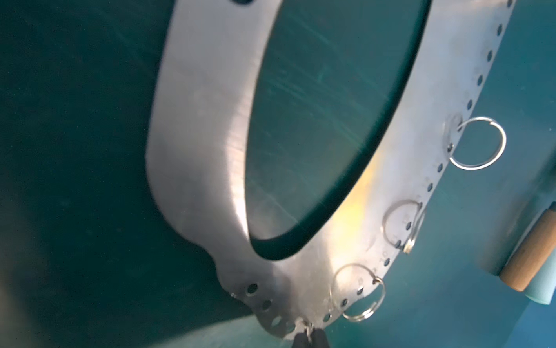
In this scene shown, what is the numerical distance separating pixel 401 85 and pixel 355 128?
0.076ft

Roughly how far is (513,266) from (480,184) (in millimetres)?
154

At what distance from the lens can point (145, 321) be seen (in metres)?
0.077

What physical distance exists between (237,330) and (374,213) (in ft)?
0.221

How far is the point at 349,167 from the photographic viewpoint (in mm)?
93

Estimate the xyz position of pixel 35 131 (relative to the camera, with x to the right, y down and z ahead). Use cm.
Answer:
(-4.3, -0.7, 5.4)

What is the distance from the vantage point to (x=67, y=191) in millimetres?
59

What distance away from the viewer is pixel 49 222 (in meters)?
0.060

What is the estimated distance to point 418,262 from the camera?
0.476ft

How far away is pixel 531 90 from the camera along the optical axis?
0.139 metres

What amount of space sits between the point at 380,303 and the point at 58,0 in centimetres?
16.1

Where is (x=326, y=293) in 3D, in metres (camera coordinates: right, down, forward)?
(0.022, 0.048, 0.109)

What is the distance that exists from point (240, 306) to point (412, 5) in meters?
0.109

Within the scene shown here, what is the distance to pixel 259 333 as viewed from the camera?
101 millimetres

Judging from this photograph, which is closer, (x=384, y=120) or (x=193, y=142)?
(x=193, y=142)

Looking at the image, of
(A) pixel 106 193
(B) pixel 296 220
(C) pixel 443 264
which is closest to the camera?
(A) pixel 106 193

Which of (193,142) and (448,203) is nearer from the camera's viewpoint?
(193,142)

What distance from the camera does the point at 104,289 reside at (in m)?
0.069

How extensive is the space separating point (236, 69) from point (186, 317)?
0.069 metres

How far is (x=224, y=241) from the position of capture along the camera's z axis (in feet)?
0.257

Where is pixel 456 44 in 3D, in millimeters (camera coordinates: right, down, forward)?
(67, -45, 95)

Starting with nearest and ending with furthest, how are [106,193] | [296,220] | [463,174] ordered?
1. [106,193]
2. [296,220]
3. [463,174]

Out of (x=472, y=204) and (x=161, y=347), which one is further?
(x=472, y=204)
